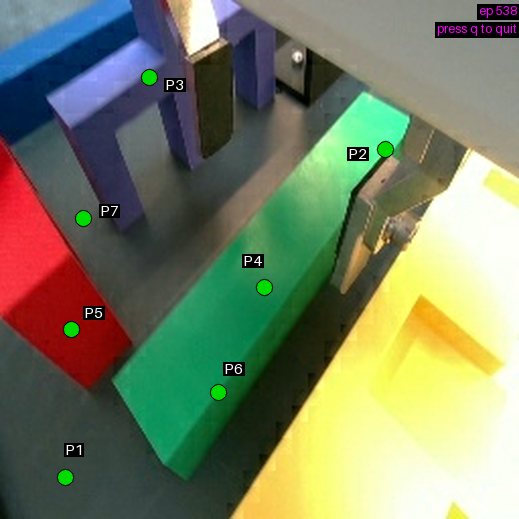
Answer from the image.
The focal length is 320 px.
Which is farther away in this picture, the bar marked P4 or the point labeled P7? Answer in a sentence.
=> Of the bar marked P4 and the point labeled P7, the one with the larger depth is the point labeled P7.
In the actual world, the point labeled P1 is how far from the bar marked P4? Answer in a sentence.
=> Between the point labeled P1 and the bar marked P4, the distance is 12.0 cm.
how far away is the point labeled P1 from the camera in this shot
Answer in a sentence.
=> The point labeled P1 appears at a camera distance of 15.4 cm.
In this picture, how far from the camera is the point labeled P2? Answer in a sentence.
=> In camera coordinates, the point labeled P2 has a depth of 18.8 cm.
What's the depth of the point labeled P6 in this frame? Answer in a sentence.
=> Looking through the camera, the point labeled P6 is about 13.2 cm away.
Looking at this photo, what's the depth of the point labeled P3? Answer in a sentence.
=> In this image, the depth of the point labeled P3 is roughly 18.4 cm.
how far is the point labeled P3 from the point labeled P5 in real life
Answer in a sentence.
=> Measured in 3D, the distance from the point labeled P5 to the point labeled P3 is 11.3 cm.
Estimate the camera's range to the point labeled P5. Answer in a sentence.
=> The point labeled P5 appears at a camera distance of 14.6 cm.
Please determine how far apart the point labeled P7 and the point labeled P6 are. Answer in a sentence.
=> The segment joining the point labeled P7 and the point labeled P6 has a length of 15.7 cm.
